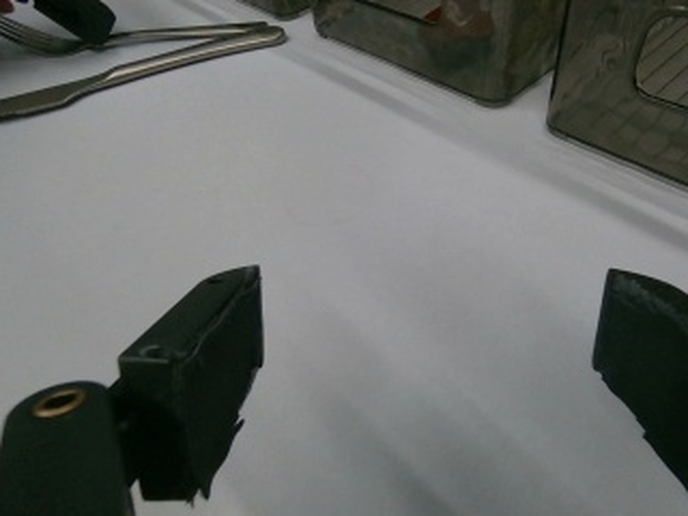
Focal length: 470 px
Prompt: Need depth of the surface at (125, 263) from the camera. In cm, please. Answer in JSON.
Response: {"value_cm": 19.3}

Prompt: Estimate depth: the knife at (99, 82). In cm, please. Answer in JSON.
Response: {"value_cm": 28.8}

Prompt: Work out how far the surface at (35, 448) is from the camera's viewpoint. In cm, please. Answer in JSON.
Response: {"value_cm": 5.6}

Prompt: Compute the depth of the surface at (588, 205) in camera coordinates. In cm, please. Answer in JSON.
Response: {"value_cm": 17.3}

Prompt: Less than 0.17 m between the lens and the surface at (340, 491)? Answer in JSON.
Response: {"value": true}

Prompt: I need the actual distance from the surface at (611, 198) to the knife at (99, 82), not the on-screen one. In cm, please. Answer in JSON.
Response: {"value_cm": 28.6}

